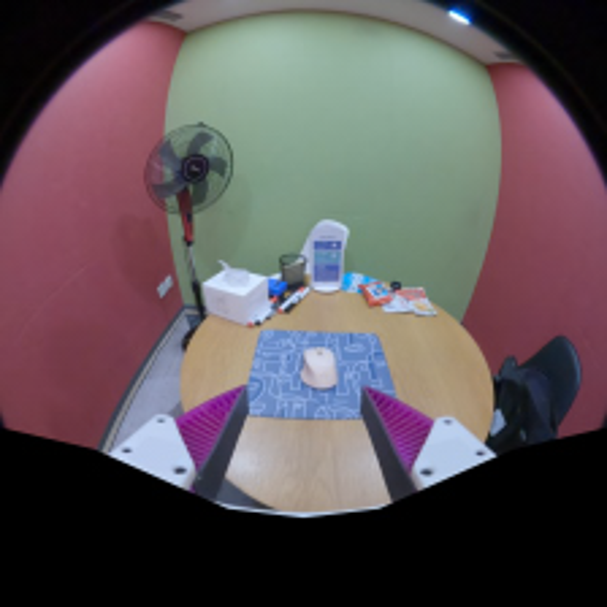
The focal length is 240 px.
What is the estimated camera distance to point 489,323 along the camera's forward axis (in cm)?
137.7

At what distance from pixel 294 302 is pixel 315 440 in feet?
1.376

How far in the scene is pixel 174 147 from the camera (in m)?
0.759

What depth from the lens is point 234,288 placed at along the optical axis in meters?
0.591

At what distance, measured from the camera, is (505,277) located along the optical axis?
1197 mm

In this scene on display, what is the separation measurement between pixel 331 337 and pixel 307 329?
6.9cm

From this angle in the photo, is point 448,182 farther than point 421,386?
Yes

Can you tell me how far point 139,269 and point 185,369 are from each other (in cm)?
111.5

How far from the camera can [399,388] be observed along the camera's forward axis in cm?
45.0

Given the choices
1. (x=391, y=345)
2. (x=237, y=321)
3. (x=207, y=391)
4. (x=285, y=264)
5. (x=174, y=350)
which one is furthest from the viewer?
(x=174, y=350)

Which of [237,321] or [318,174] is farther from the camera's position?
[318,174]

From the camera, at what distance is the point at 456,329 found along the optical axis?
0.624 m

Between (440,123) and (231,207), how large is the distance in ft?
4.931

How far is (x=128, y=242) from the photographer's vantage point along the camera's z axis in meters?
1.064

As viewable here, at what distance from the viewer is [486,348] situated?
1383mm

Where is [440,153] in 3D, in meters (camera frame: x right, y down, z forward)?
(0.873, -0.957, 1.090)

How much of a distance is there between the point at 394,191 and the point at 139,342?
1.877 meters

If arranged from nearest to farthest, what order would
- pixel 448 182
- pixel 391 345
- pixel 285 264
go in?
1. pixel 391 345
2. pixel 285 264
3. pixel 448 182

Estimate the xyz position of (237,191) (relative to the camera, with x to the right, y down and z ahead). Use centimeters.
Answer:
(-41.9, -70.1, 133.3)

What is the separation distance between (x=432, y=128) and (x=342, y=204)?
834 millimetres

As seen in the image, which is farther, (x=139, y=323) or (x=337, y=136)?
(x=139, y=323)

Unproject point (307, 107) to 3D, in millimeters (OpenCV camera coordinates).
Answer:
(21, -1145, 1027)

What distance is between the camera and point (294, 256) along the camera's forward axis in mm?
774
